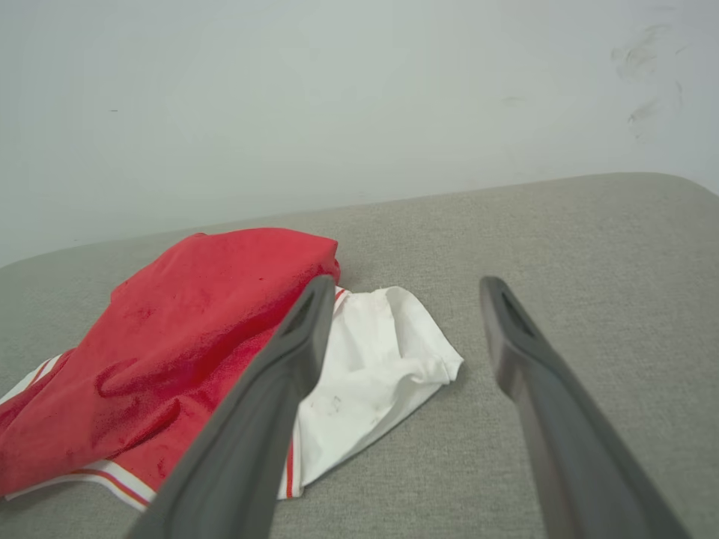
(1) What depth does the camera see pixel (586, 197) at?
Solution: Approximately 40.0 cm
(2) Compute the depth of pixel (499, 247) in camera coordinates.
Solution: Approximately 35.2 cm
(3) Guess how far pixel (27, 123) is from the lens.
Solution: Approximately 67.7 cm
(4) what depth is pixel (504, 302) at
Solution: Approximately 9.3 cm
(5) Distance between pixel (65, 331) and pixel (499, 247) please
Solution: Approximately 46.1 cm
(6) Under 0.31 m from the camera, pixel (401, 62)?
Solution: Nope
